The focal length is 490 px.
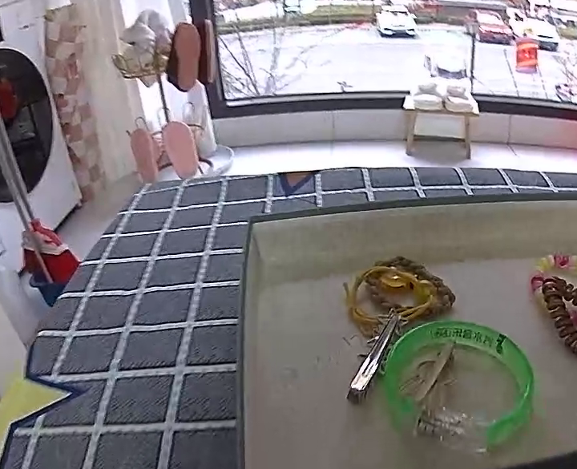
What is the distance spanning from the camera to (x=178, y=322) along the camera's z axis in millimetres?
302

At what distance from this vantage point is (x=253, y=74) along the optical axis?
205.0 cm

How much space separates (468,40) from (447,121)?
0.389m

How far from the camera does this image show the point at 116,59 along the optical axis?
1.690 m

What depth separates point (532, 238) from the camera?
0.329 metres

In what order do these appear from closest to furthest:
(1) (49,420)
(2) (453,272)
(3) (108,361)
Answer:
(1) (49,420) < (3) (108,361) < (2) (453,272)

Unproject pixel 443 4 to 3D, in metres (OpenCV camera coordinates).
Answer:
(0.579, -0.962, 1.788)

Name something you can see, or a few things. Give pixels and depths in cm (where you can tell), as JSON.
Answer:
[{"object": "stool", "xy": [440, 107], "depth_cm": 175.9}, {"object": "green bangle", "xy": [517, 373]}, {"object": "shallow beige tray", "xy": [260, 437]}]

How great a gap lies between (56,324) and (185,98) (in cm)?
169.6

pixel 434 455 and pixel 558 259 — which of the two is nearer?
pixel 434 455

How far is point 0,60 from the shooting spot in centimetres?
131.3

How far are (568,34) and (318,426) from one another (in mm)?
2116

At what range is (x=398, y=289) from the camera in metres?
0.291

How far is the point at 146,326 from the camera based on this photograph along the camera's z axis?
30.4 centimetres

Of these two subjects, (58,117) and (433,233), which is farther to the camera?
(58,117)

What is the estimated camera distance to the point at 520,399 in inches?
7.95

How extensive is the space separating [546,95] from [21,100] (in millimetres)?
2013

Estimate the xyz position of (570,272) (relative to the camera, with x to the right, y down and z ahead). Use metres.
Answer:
(0.188, 0.019, 0.294)
